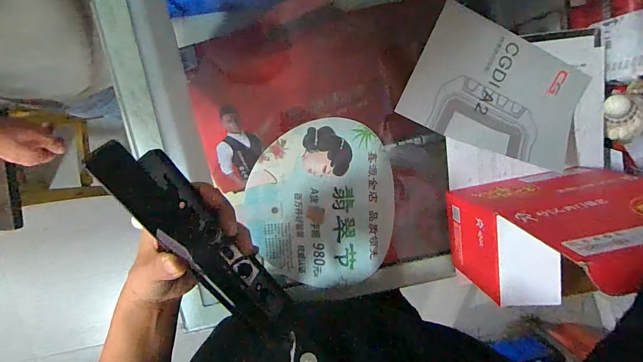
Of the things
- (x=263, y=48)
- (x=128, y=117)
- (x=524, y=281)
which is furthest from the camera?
(x=263, y=48)

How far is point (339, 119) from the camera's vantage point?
0.419 m

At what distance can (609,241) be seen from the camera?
263 mm

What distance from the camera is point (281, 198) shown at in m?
0.428

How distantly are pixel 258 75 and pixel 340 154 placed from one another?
0.224 meters

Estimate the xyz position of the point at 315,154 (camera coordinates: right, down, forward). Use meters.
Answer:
(-0.007, -0.033, 0.423)

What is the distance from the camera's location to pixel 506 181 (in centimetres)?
43.8

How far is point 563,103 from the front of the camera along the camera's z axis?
17.05 inches

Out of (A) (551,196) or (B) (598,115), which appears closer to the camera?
(A) (551,196)

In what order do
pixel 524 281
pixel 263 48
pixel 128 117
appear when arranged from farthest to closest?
pixel 263 48 → pixel 128 117 → pixel 524 281

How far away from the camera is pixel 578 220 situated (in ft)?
0.988

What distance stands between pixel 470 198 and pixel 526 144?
103mm

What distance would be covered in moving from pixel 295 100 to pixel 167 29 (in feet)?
0.711

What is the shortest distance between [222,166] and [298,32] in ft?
0.828

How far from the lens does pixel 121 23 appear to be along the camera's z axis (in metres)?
0.383

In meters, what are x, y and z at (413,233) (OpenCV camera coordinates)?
(0.150, 0.085, 0.562)

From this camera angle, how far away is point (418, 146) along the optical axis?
552mm

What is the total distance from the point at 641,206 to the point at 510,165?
0.150m

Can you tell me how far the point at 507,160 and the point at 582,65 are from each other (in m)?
0.147

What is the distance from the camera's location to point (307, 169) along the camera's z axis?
16.74 inches

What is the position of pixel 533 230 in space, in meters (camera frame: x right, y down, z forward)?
(0.181, 0.042, 0.295)

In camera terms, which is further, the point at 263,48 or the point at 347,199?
the point at 263,48

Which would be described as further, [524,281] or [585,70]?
[585,70]
